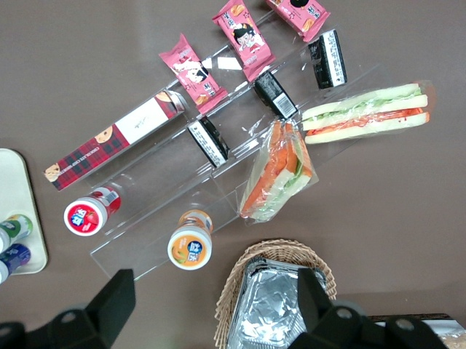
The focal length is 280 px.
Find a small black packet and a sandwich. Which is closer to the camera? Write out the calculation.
Small black packet: at (267, 87), depth ≈ 40.5 cm
Sandwich: at (394, 108), depth ≈ 31.9 cm
Depths: 31.9 < 40.5
Closer to the camera: sandwich
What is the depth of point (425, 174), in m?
0.582
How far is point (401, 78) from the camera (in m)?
0.543
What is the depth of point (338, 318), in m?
0.092
